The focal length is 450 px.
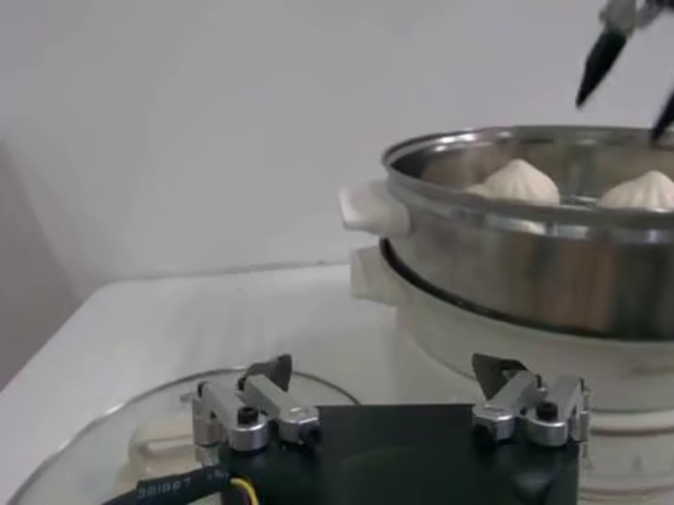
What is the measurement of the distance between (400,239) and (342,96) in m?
0.348

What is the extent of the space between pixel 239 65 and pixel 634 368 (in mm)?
548

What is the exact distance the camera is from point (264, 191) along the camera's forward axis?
25.84 inches

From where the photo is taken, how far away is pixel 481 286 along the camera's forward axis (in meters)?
0.263

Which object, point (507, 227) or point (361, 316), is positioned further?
point (361, 316)

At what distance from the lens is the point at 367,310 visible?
568 millimetres

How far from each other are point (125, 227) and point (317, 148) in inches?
11.85

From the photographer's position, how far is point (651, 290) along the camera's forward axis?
0.722ft

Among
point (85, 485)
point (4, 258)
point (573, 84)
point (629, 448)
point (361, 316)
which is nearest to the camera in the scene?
point (629, 448)

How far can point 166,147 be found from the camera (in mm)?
626

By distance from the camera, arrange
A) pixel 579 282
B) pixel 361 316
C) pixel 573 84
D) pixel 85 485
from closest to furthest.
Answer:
pixel 579 282 < pixel 85 485 < pixel 361 316 < pixel 573 84

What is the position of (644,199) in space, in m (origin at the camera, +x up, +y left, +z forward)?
(0.041, -0.236, 0.333)

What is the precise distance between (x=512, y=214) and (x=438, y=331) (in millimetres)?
108

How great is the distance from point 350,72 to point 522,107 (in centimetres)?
24.8

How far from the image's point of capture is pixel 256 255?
694 millimetres

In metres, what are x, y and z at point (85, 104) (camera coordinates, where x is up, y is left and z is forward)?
(0.192, 0.326, 0.601)

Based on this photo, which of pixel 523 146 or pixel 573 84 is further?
pixel 573 84

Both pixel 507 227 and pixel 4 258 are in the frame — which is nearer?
pixel 507 227

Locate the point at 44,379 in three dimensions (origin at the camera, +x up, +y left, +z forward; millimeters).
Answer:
(-133, 305, 482)

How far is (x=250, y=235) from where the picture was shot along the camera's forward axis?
68.1cm

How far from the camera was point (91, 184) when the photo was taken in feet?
2.104

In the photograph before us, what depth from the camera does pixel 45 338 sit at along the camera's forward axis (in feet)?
2.389

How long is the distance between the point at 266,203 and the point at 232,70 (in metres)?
0.182
